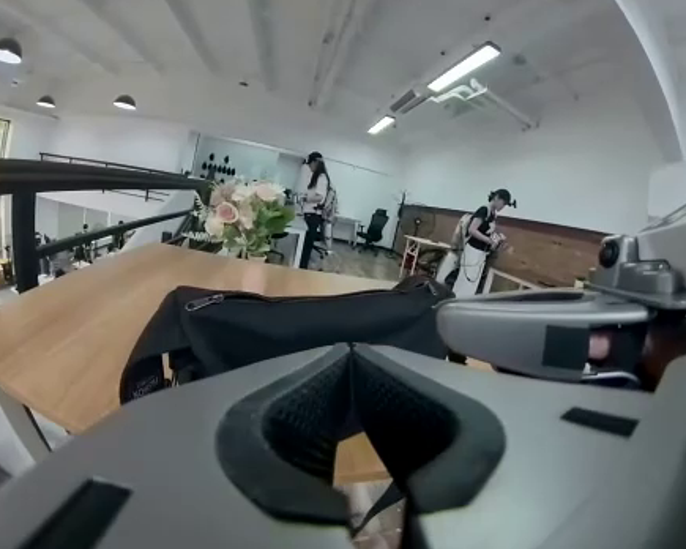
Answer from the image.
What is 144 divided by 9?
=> 144 divided by 9 is 16.
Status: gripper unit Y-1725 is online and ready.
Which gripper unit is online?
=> Unit Y-1725
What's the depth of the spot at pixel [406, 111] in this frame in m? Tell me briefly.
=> Close to 3.17 m.
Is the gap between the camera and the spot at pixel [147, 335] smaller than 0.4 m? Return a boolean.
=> True
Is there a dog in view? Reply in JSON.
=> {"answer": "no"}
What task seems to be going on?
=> A gripper seems to be reaching for or handling a black zippered item at a wooden table.
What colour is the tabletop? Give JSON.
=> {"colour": "light brown"}
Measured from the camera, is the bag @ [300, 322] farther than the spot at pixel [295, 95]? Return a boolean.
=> False
